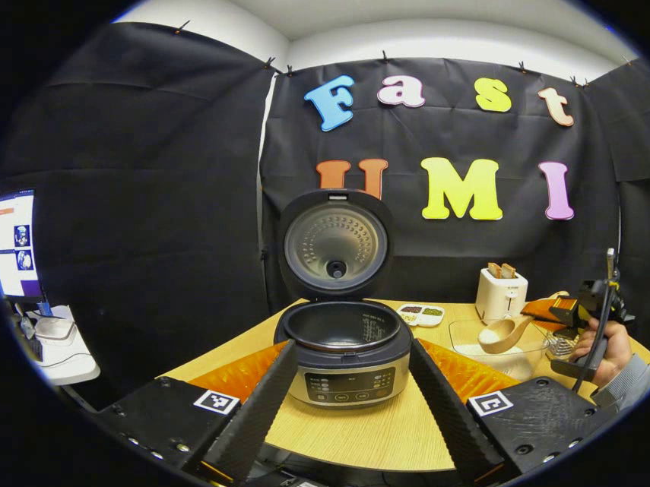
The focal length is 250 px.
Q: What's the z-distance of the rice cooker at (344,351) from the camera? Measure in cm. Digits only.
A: 29.6
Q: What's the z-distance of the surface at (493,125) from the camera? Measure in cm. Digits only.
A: 72.2
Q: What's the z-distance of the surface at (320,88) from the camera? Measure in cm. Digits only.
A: 98.3
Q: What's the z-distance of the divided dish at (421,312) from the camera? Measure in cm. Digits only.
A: 69.9
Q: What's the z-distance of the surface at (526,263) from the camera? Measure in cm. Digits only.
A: 72.3
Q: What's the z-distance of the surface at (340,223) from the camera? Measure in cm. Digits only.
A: 43.9
